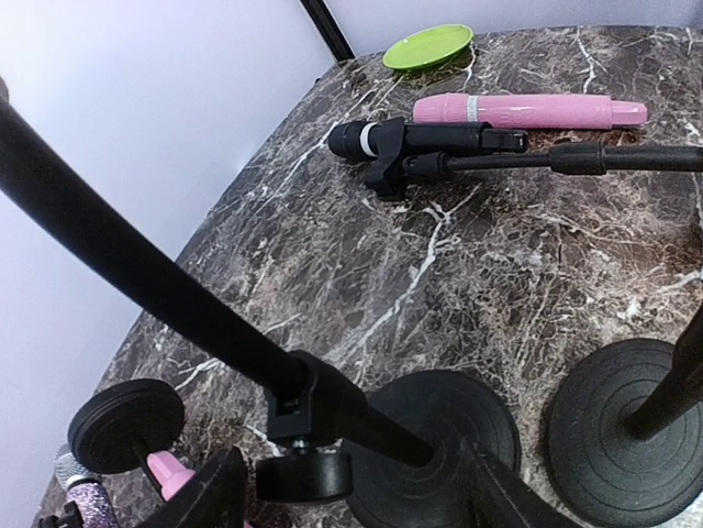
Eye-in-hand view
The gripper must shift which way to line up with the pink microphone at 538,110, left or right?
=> right
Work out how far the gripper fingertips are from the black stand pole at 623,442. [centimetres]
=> 15.0 cm
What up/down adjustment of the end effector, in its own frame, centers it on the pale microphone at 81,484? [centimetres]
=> 18.0 cm down
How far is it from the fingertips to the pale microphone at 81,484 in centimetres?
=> 29.9 cm
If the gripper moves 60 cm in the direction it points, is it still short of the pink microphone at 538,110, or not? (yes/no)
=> no
